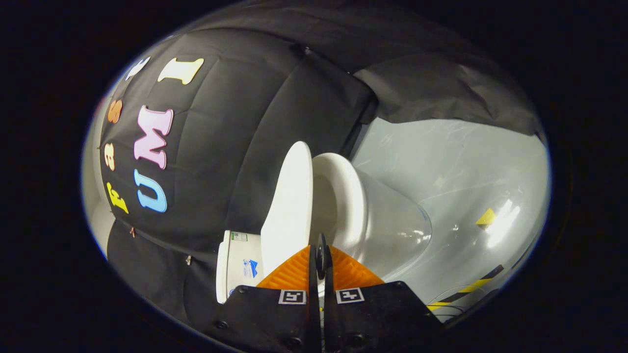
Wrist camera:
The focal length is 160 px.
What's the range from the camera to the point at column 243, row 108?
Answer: 56.4 centimeters or so.
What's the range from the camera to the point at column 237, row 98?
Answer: 53.1 centimeters or so.
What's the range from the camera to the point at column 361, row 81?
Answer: 65.3 centimeters or so.
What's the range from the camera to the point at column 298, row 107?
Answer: 62.8 centimeters or so.
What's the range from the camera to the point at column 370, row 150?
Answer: 91.2 centimeters or so.
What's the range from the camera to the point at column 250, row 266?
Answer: 41.7 centimeters or so.
